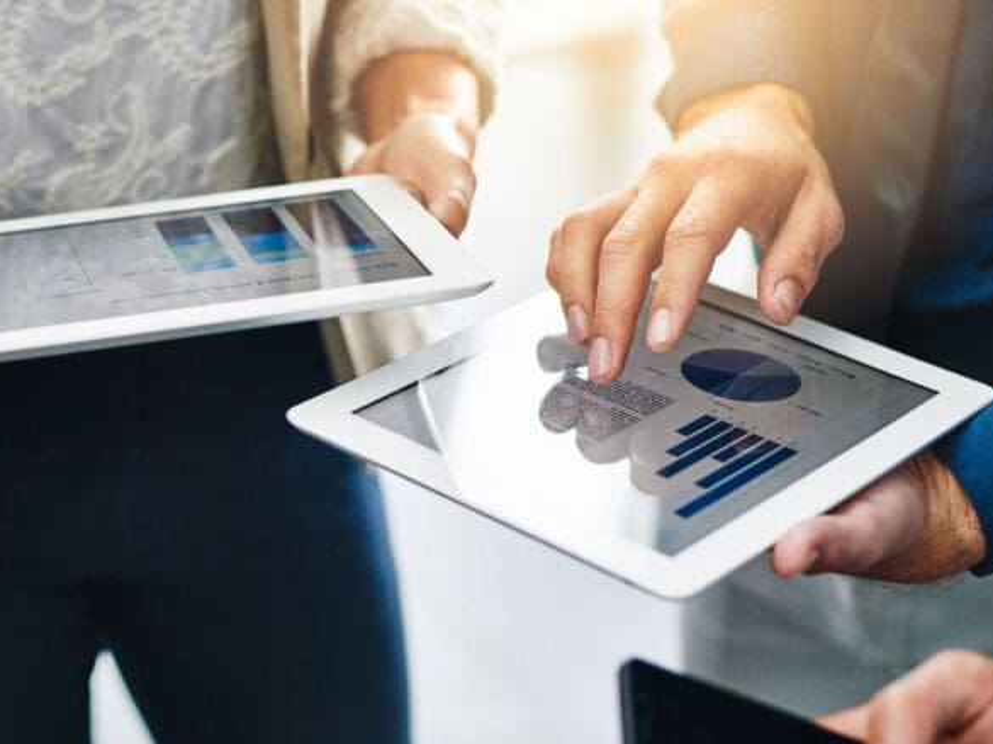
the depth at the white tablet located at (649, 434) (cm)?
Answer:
70.9cm
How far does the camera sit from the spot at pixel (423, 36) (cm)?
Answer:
89.0cm
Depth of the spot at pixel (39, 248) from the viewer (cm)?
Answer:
80.2cm
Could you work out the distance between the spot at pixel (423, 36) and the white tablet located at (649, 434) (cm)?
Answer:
27.2cm
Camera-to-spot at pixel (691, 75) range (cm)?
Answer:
85.3cm
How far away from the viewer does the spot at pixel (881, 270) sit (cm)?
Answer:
82.2cm
